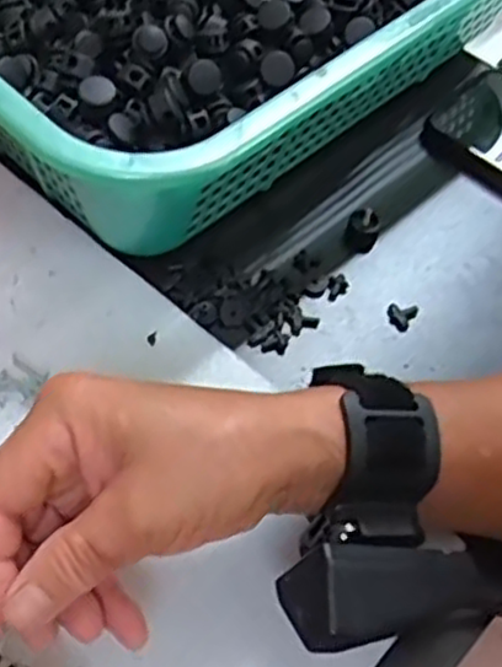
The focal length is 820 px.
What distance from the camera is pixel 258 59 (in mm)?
402

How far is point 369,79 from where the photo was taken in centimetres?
44.4

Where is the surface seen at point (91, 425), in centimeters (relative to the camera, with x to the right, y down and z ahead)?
(-5.1, 2.9, 26.2)

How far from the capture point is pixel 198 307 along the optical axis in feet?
1.349

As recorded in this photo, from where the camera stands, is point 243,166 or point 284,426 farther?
point 243,166

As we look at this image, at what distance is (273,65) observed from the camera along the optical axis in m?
0.400

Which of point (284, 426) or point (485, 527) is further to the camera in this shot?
point (485, 527)

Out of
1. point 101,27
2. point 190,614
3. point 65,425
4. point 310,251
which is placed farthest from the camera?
point 310,251

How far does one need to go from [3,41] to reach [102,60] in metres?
0.059

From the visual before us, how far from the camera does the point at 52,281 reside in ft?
1.323

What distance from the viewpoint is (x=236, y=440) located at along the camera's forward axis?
269 mm

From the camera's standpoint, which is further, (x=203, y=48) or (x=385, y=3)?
(x=385, y=3)

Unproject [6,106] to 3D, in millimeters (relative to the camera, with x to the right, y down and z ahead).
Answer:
(-103, -96, 338)

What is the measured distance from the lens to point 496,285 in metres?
0.447

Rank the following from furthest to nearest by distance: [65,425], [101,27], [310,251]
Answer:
[310,251] > [101,27] > [65,425]

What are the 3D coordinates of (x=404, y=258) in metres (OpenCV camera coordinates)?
(0.082, -0.041, 0.449)

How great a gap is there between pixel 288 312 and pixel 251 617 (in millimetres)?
152

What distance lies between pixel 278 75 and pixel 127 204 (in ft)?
0.322

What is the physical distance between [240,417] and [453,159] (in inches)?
11.23

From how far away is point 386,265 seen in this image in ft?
1.460

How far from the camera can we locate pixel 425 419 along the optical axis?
30.1 cm

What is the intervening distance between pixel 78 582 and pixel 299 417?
0.090 metres

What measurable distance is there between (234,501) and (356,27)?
0.934 feet
